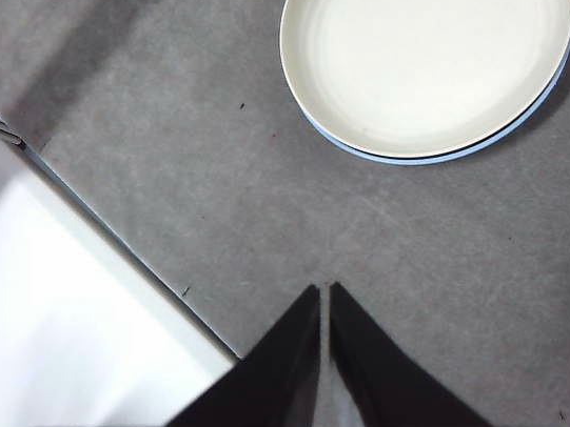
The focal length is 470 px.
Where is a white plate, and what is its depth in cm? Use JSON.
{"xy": [423, 40], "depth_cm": 35.8}
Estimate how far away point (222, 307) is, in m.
0.356
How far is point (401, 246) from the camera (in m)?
0.328
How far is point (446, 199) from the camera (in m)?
0.327
